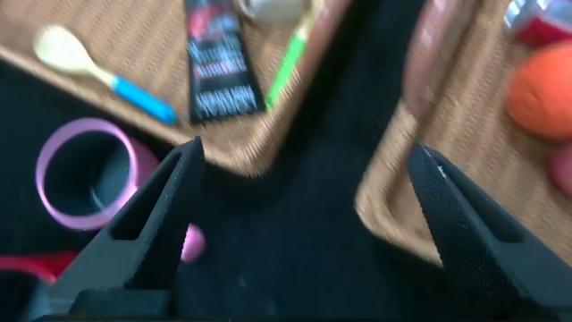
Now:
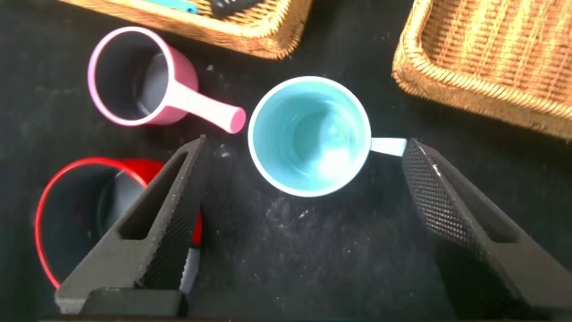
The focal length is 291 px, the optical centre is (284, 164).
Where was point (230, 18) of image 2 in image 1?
[205, 133]
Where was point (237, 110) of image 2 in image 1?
[196, 238]
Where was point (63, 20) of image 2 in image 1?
[31, 94]
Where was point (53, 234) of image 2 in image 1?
out of view
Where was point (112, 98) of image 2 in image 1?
[59, 191]
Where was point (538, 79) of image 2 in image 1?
hidden
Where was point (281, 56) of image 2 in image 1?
[253, 176]
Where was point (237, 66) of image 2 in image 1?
[206, 176]
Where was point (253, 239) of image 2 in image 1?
out of view
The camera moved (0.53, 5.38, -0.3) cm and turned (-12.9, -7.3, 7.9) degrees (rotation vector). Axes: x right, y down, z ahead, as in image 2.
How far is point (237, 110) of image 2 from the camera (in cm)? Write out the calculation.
Same point in image 1: (196, 238)
Lens distortion: small
With the camera's turn undone = (196, 238) rotated by (12.9, 7.3, -7.9) degrees = (243, 178)
Shift in y = 178 − 110 = 68 px
Pixels from centre = 178 − 164 = 14 px
Depth = (focal length × move down − pixels from centre × move ahead) / shift = (291 × 5.38 − 14 × (-0.3)) / 68 = (1565.58 − (-4.2)) / 68 = 1569.78 / 68 = 23.1 cm
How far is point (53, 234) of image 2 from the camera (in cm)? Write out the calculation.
Same point in image 1: out of view, so can't triangulate
Depth ≈ 28.8 cm
